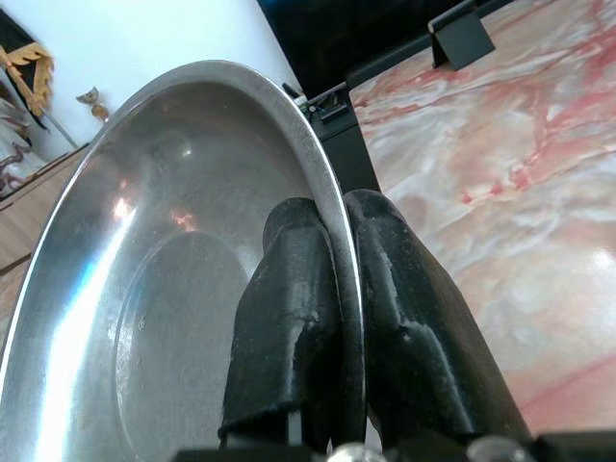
Query: Tell me the distance from the viewpoint to the point at (509,169).
a. 31.3 centimetres
b. 279.2 centimetres
c. 64.9 centimetres
d. 134.6 centimetres
Result: a. 31.3 centimetres
Query: the depth at the point at (58,347)?
a. 18.3 centimetres
b. 43.3 centimetres
c. 28.1 centimetres
Result: a. 18.3 centimetres
Query: For the point at (49,286) and the point at (250,333), which is farther from the camera?
a. the point at (250,333)
b. the point at (49,286)
Result: b. the point at (49,286)
Query: is the point at (330,259) nearer to camera compared to the point at (562,70)
a. Yes
b. No
Result: a. Yes
Query: Depth estimate for the point at (544,42), please.
a. 81.1 centimetres
b. 29.5 centimetres
c. 17.8 centimetres
d. 49.0 centimetres
Result: d. 49.0 centimetres
Query: Distance from the point at (562,70) to the point at (544,42)?
a. 1.5 centimetres
b. 6.1 centimetres
c. 3.1 centimetres
d. 12.0 centimetres
Result: d. 12.0 centimetres
